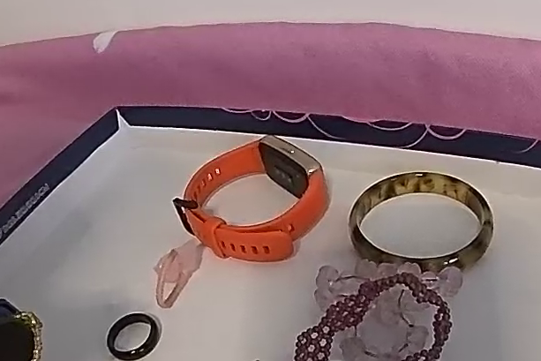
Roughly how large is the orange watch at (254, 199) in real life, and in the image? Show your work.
Actual size: about 6.2 cm
Endpoints: (213, 251), (297, 147)
Size in the image = sqrt((297 - 213)^2 + (251 - 147)^2) = 134 px
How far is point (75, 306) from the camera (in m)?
0.233
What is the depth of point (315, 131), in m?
0.264
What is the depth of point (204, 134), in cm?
29.5
